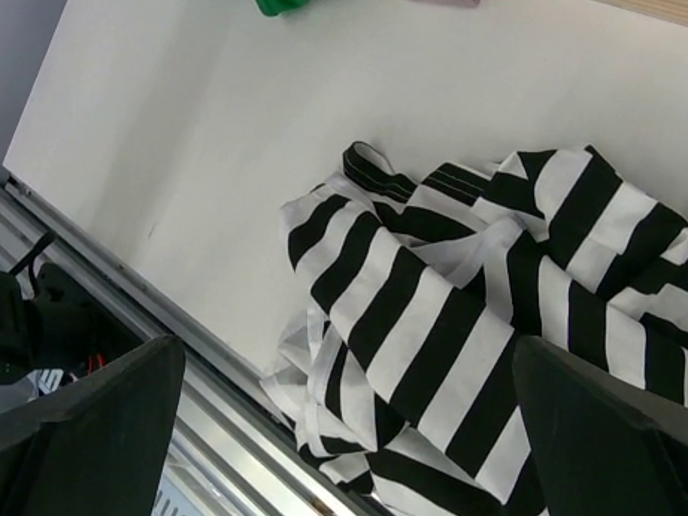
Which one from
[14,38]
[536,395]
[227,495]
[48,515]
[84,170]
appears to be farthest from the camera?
[14,38]

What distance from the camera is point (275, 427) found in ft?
1.509

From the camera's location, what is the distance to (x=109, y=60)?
61.2 cm

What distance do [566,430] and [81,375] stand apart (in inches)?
21.10

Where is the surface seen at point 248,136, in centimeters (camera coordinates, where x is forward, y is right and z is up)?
(49.7, -8.0, 10.2)

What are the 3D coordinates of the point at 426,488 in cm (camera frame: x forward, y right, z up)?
(33.8, 4.8, -13.5)

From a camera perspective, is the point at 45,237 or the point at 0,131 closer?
the point at 45,237

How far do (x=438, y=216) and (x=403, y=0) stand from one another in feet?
0.610

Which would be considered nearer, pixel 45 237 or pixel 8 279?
pixel 8 279

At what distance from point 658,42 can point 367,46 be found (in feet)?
0.656

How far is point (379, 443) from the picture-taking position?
320 mm

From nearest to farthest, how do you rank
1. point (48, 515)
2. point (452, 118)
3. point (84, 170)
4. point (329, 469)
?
point (48, 515) < point (329, 469) < point (452, 118) < point (84, 170)

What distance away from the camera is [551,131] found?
36.6cm

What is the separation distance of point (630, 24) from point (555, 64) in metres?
0.047

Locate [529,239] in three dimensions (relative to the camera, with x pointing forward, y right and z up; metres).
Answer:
(0.330, 0.105, 0.010)

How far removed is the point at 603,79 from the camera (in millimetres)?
353

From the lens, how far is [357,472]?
36.6 centimetres

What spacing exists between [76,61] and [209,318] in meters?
0.354

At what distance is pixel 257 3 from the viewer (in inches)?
18.56

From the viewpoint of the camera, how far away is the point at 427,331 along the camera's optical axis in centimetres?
31.5

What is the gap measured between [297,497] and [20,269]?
1.252 ft

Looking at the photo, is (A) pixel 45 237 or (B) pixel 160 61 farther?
(A) pixel 45 237

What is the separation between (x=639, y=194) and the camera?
0.286m
